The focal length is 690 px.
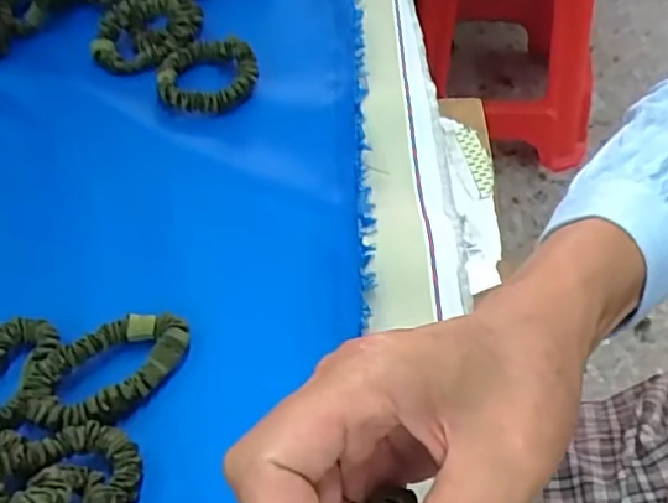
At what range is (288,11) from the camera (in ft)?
1.700

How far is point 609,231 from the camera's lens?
0.921ft

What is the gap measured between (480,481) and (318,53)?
0.359 m

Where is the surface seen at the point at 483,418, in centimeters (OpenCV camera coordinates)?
(4.3, 4.8, 20.0)

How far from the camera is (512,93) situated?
1508 mm

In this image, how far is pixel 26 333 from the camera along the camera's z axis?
361mm

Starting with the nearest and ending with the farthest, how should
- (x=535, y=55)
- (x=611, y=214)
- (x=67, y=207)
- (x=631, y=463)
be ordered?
(x=611, y=214) < (x=631, y=463) < (x=67, y=207) < (x=535, y=55)

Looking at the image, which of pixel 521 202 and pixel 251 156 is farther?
pixel 521 202

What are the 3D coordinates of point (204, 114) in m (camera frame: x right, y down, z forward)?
(-0.084, -0.089, 0.452)

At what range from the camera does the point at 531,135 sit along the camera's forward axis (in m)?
1.339

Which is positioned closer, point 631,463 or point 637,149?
point 637,149

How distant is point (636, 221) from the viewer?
11.25 inches

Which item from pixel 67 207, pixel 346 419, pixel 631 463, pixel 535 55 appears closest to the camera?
pixel 346 419

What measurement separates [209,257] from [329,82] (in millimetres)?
142

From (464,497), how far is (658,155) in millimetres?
203

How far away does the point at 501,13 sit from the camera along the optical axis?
5.168 ft

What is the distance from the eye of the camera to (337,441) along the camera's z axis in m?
0.185

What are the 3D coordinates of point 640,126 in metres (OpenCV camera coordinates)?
(0.150, -0.061, 0.338)

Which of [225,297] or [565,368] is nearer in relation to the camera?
[565,368]

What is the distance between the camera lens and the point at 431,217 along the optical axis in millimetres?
388

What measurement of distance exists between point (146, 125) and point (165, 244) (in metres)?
0.077

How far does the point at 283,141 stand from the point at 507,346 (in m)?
0.254

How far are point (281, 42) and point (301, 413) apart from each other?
356mm
